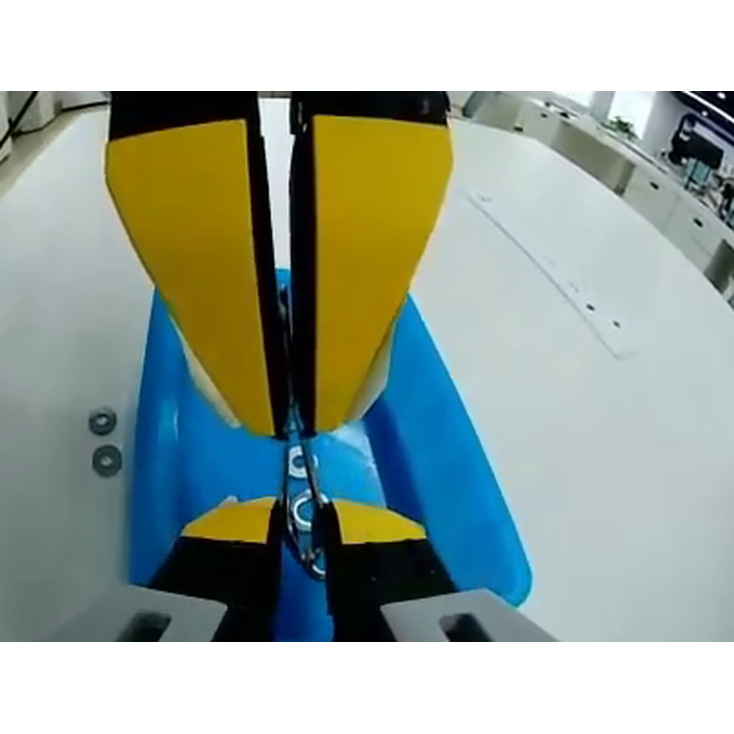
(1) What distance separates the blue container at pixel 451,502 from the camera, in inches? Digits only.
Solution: 5.8
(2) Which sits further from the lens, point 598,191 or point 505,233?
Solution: point 598,191
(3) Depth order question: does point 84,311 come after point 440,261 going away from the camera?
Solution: no
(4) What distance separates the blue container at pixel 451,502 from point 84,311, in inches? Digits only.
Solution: 9.4
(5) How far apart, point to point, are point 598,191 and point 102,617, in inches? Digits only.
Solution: 38.0
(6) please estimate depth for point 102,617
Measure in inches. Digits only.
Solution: 1.7
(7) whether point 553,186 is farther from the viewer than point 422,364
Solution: yes
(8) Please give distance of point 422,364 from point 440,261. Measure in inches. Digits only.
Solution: 6.9
